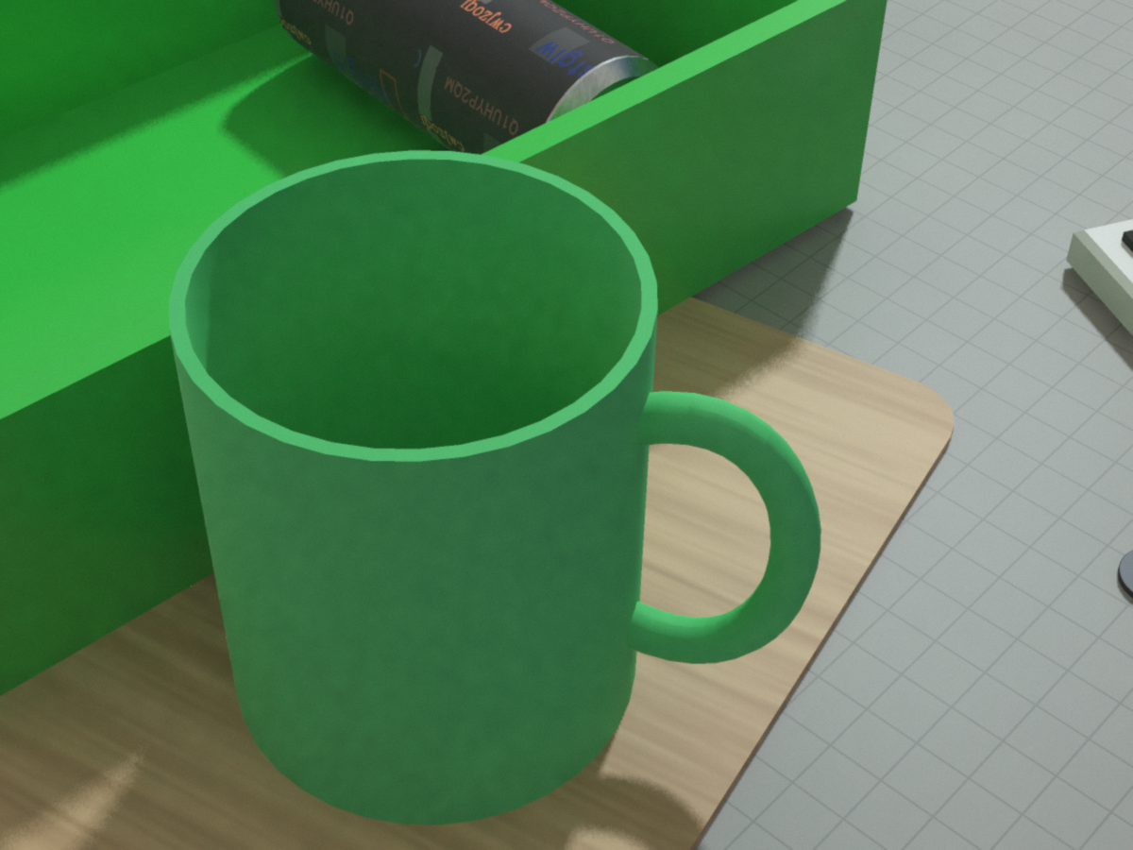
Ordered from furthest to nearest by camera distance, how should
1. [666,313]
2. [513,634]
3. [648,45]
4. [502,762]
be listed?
[648,45] > [666,313] > [502,762] > [513,634]

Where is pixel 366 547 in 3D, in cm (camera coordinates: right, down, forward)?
(-3.6, 2.2, 32.0)

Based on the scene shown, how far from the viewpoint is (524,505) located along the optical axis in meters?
0.320

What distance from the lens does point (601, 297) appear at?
1.209 feet

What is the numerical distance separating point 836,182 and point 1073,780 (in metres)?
0.204

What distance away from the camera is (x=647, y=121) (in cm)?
45.1

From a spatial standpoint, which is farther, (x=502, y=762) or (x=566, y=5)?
(x=566, y=5)

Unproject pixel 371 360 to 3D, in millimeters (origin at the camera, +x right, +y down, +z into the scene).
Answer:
(-44, -15, 403)

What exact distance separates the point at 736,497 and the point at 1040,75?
0.231 metres

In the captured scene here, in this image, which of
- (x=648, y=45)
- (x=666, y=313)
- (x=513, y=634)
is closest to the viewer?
(x=513, y=634)

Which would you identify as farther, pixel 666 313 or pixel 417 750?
pixel 666 313

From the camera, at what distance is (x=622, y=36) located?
22.79 inches

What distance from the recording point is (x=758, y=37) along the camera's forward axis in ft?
1.533

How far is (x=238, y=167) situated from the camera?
0.545m

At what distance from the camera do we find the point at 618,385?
0.320 metres

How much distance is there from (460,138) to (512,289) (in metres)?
0.142

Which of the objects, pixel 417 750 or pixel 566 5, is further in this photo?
pixel 566 5

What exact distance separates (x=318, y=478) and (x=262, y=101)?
0.948ft

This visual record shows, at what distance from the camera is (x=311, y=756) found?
0.374m

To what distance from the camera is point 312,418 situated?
405mm

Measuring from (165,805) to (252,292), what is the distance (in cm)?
11.1

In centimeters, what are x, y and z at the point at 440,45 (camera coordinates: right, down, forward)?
(-3.6, -10.9, 51.5)

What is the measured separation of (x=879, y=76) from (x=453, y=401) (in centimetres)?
24.9
